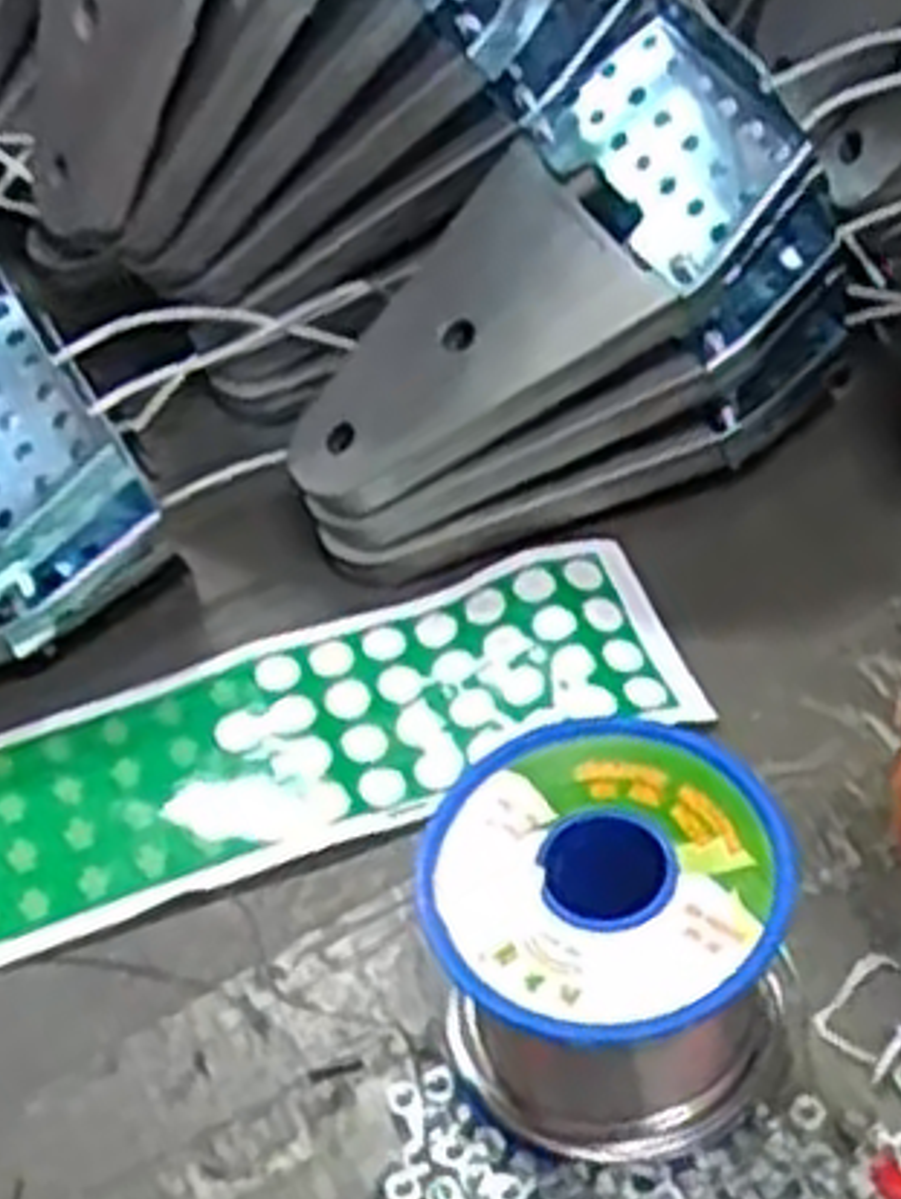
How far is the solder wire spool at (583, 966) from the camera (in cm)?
33.8
